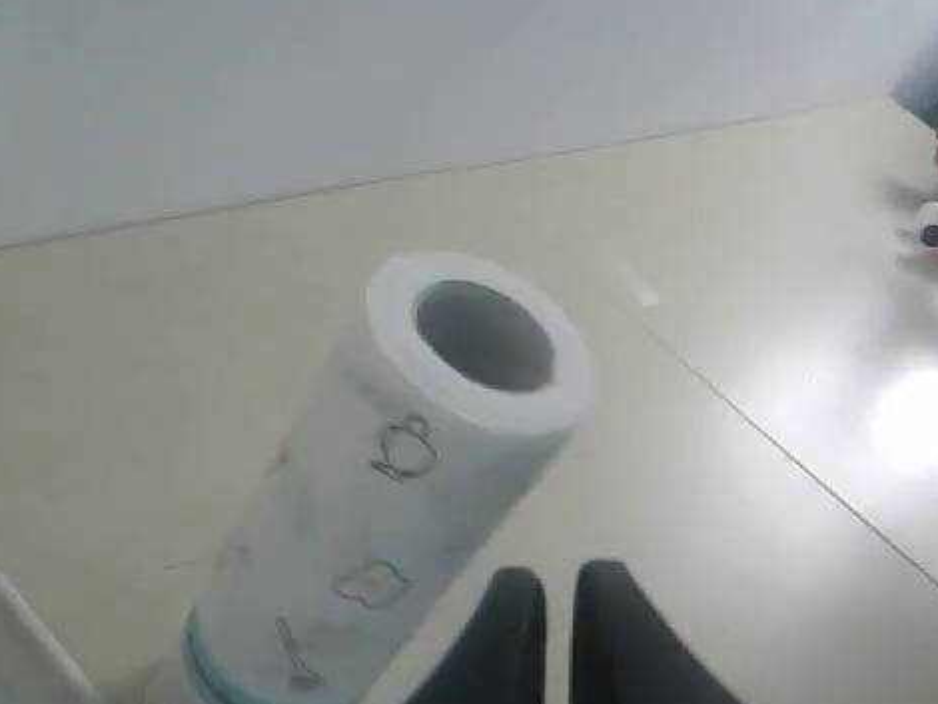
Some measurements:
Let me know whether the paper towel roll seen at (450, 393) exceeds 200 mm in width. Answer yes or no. no
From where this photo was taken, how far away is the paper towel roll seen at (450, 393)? about 27.5 cm
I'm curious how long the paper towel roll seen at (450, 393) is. about 19.1 cm
